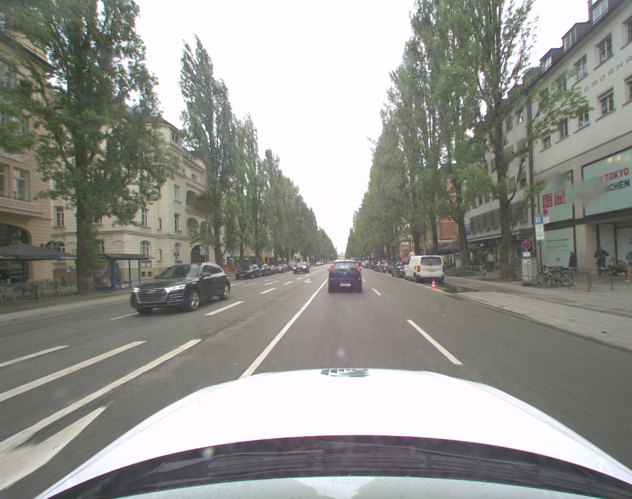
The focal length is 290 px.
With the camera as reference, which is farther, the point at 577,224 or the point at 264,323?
the point at 577,224

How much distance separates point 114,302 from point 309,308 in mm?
9972

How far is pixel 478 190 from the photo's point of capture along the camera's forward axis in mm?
16350

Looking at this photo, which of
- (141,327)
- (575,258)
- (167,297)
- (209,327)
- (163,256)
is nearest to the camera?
(209,327)

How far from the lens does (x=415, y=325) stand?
6.36 meters

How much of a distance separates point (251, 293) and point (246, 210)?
37.9 meters

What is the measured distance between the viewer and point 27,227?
2391cm

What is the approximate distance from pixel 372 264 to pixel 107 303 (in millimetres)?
41790

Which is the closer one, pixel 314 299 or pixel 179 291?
pixel 179 291

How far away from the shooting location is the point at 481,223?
33.9 m

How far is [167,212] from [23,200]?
626 inches

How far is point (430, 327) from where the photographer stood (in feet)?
20.4

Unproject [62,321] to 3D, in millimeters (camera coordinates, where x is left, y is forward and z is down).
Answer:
(7770, 9701, 2215)

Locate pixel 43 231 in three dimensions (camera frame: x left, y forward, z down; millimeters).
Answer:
(21254, 25017, -1344)

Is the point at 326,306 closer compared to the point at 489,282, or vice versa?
the point at 326,306

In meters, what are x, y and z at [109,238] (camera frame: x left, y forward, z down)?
(21.89, 33.48, -1.10)

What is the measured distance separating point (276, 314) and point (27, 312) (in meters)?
9.64

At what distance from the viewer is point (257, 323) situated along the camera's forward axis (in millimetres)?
7340

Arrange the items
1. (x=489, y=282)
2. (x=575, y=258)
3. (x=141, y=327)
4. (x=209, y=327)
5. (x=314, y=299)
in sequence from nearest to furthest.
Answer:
(x=209, y=327) → (x=141, y=327) → (x=314, y=299) → (x=489, y=282) → (x=575, y=258)

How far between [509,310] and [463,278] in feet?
44.8

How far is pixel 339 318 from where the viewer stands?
758 centimetres

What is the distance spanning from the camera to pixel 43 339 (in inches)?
280

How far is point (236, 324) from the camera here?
7.24 metres
